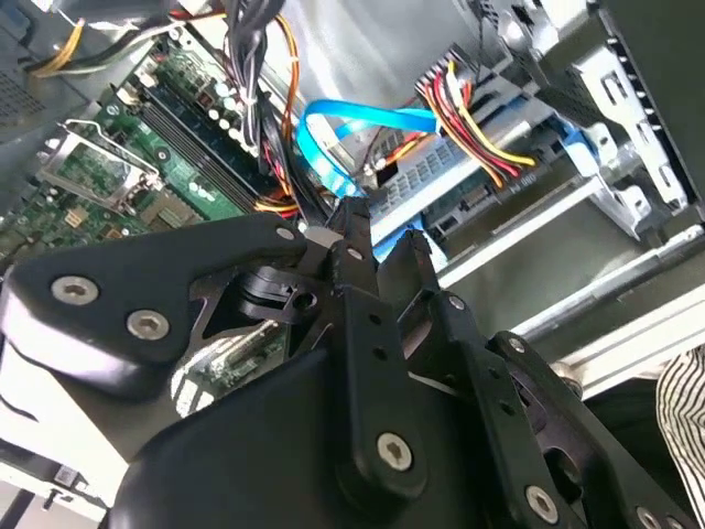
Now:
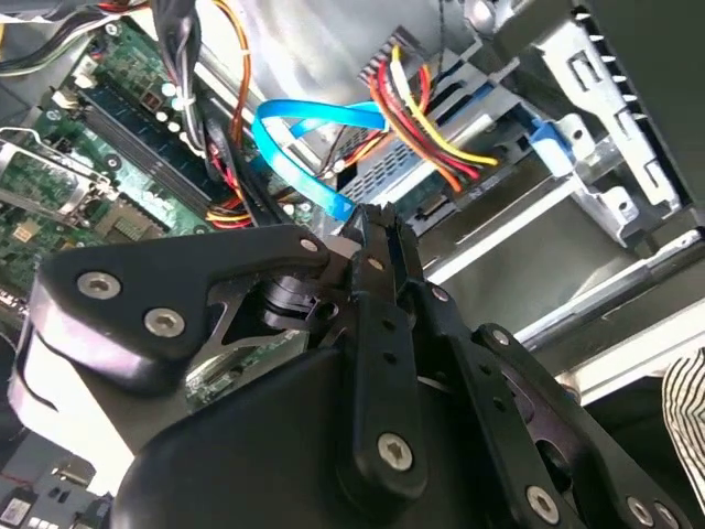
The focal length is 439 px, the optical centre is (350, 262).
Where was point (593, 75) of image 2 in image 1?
[621, 91]
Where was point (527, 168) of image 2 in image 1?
[559, 168]
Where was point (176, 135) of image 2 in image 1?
[226, 131]
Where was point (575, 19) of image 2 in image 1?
[607, 44]
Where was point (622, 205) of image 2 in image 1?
[638, 203]
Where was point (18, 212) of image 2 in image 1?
[69, 198]
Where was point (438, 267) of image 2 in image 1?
[473, 254]
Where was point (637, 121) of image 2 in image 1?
[655, 131]
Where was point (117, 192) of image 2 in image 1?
[164, 183]
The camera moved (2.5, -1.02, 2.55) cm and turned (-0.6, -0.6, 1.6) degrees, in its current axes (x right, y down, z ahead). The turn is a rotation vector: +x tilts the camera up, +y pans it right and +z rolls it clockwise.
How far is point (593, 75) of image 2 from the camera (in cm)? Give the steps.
In image 1: (621, 91)
Lens distortion: small
With the camera's turn undone = (621, 91) rotated by (0.6, 0.6, -1.6) degrees = (624, 77)
Shift in x = 624 − 593 = 31 px
Pixels from centre = 624 − 350 = 274 px
Depth = (focal length × move right − pixels from centre × move ahead) / shift = (439 × 2.5 − 274 × 2.55) / 31 = (1097.5 − 698.7) / 31 = 398.8 / 31 = 12.9 cm
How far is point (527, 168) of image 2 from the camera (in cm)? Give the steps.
In image 1: (559, 168)
Lens distortion: small
With the camera's turn undone = (559, 168) rotated by (0.6, 0.6, -1.6) degrees = (562, 157)
Shift in x = 562 − 527 = 35 px
Pixels from centre = 562 − 350 = 212 px
Depth = (focal length × move right − pixels from centre × move ahead) / shift = (439 × 2.5 − 212 × 2.55) / 35 = (1097.5 − 540.6) / 35 = 556.9 / 35 = 15.9 cm
